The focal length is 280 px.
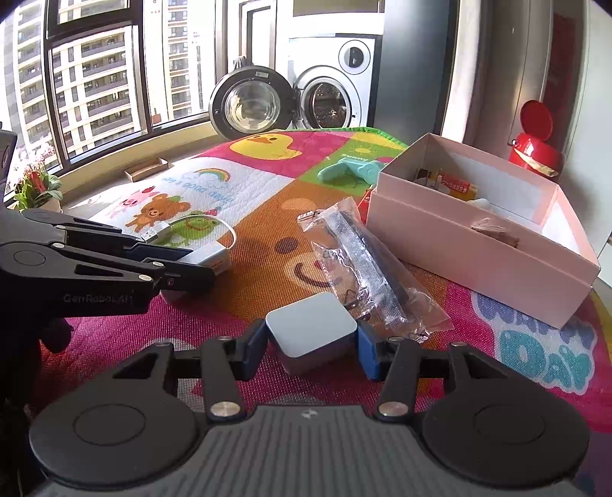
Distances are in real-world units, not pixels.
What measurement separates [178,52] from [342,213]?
2260 millimetres

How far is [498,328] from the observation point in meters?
0.17

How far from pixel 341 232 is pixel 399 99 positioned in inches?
46.44

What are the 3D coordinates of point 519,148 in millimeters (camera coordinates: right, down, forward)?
(840, -439, 852)

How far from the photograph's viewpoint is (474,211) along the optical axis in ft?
0.56

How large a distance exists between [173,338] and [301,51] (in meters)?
1.62

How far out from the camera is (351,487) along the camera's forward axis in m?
0.04

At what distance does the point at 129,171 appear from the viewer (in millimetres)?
1614

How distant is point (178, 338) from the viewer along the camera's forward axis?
161 millimetres

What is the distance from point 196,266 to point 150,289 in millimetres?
54

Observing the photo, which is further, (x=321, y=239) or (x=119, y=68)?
(x=119, y=68)

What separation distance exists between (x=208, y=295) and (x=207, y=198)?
144 millimetres

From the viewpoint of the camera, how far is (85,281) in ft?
0.30

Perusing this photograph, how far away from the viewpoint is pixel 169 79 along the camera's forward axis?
5.378 feet

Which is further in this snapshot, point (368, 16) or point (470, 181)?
point (368, 16)

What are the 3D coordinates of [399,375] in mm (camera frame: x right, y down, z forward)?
(24, 33, 71)

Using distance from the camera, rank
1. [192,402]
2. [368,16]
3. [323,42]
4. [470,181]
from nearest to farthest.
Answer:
[192,402] → [470,181] → [368,16] → [323,42]

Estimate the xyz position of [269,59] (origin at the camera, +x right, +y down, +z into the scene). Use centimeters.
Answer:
(-27.0, -131.3, 153.6)

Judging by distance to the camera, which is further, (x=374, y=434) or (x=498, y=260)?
(x=498, y=260)

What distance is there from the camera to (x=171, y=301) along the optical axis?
0.596 feet

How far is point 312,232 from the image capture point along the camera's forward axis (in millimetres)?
226

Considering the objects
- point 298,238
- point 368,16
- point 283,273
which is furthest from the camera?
point 368,16

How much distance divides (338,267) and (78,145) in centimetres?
224.6
